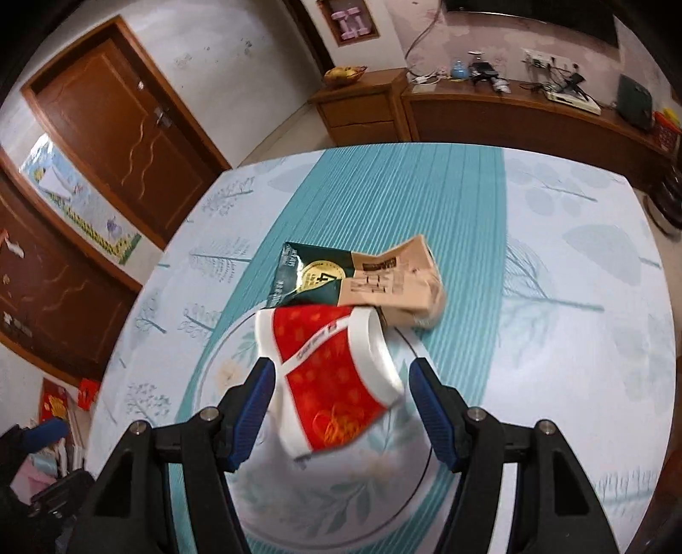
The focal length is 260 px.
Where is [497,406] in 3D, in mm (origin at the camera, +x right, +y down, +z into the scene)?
(87, 64, 118)

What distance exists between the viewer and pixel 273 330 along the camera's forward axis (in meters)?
0.141

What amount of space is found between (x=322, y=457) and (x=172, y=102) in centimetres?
221.9

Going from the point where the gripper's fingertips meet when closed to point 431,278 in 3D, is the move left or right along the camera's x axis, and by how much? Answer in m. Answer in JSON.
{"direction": "right", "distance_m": 0.045}

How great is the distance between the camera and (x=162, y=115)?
1.279m

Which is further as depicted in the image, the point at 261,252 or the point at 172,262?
the point at 172,262

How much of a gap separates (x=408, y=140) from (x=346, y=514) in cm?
152.0

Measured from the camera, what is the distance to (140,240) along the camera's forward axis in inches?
52.92

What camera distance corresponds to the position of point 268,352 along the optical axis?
0.461ft

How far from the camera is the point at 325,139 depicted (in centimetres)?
175.6

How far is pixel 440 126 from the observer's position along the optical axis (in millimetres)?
1099

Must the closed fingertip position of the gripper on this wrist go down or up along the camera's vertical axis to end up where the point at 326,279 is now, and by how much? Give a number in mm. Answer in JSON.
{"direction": "up", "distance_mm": 45}

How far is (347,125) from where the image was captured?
1.226 m

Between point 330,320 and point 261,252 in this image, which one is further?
point 261,252

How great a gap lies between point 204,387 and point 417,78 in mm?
1713

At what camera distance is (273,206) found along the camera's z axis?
0.289 meters

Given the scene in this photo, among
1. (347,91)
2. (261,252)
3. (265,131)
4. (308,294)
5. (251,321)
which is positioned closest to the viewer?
(308,294)

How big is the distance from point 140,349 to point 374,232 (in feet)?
1.049

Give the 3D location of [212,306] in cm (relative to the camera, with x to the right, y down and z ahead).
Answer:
(-13.2, 1.3, 24.2)

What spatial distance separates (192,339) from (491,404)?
26.0 centimetres

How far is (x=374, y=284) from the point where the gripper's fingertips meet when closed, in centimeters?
4.4

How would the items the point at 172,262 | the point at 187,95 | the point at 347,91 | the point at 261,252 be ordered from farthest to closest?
the point at 187,95, the point at 347,91, the point at 172,262, the point at 261,252

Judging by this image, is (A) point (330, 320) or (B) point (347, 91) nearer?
(A) point (330, 320)

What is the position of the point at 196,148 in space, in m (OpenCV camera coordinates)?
(-1.173, -1.167, 1.629)

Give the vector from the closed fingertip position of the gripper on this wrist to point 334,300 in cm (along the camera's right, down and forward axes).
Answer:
(-0.5, -3.3, 0.9)

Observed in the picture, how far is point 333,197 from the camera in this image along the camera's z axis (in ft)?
0.838

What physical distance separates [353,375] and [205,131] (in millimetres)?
2258
